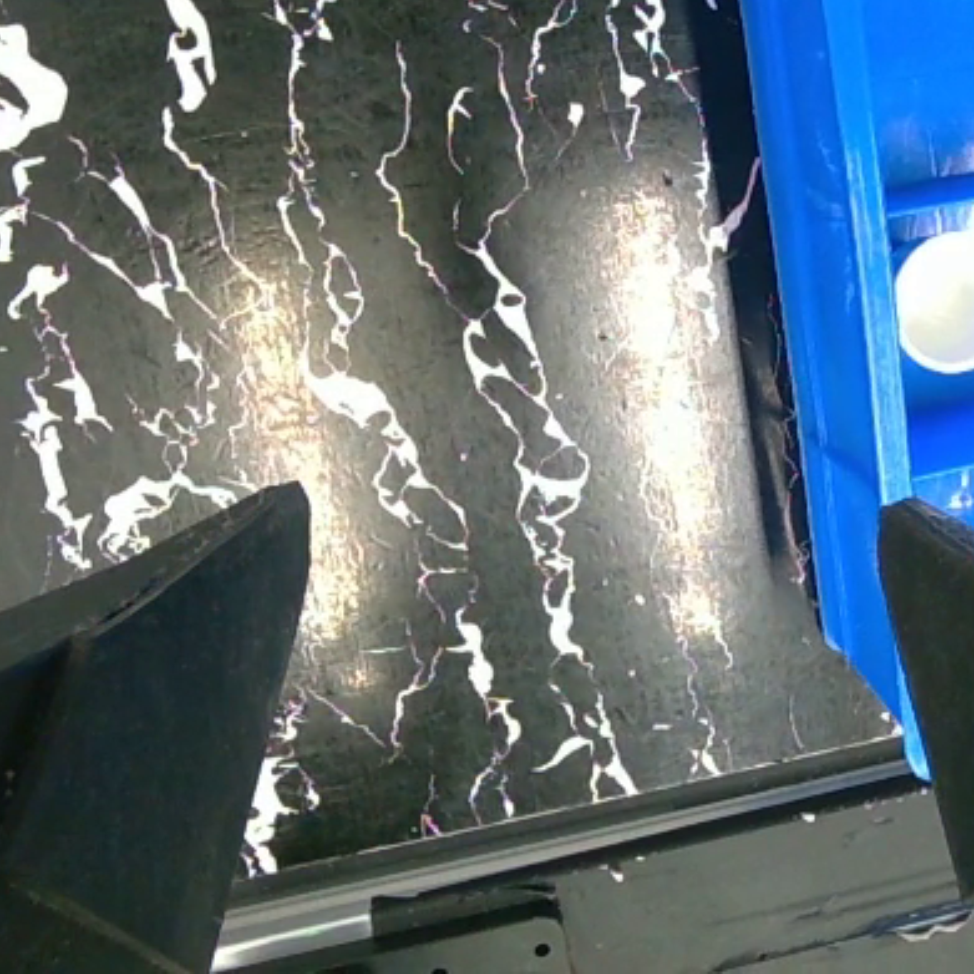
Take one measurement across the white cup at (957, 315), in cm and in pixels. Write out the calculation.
Actual size ≈ 4.5 cm
Edges: (957, 232), (957, 372)
Apparent size = 372 - 232 = 140 px
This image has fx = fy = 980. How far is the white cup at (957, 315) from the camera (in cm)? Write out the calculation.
Distance = focal length * actual size / apparent size = 980 * 4.5 / 140 = 31.5 cm
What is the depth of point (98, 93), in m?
0.301
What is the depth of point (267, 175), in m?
0.314
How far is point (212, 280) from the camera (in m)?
0.318
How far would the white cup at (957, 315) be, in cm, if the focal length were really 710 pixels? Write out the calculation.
Distance = focal length * actual size / apparent size = 710 * 4.5 / 140 = 22.8 cm
